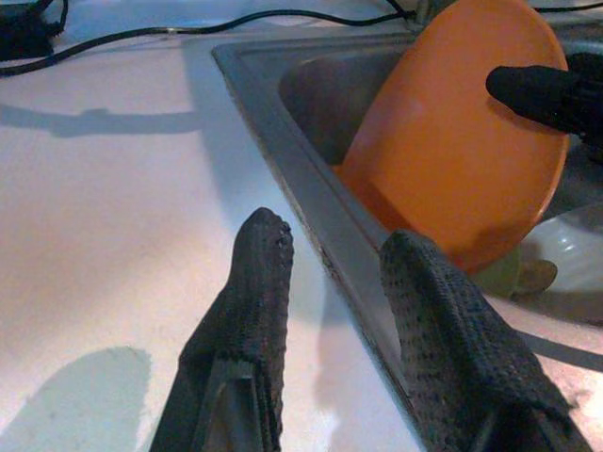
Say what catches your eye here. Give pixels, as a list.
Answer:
- white dish (577,247)

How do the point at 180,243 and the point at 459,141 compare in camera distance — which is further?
the point at 459,141

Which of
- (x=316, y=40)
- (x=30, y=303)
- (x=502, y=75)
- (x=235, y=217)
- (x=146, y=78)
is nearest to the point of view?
(x=30, y=303)

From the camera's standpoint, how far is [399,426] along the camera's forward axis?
0.385ft

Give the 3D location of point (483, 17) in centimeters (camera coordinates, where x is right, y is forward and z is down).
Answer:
(12.6, 26.5, -14.9)

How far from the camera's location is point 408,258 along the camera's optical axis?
0.084 m

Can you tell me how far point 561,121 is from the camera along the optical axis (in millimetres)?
198

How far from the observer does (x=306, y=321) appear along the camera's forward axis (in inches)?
5.69

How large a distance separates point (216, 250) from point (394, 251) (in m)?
0.100

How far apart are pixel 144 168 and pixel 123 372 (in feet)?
0.408

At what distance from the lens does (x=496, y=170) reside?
0.241 m

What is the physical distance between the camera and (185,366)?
63 millimetres

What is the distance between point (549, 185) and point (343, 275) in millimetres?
138

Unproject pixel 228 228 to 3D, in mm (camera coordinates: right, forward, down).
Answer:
(-36, 182, 0)

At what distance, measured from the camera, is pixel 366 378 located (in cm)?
12.8

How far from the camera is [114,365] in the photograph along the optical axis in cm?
13.1

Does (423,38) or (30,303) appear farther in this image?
(423,38)

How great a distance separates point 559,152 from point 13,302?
26.7cm
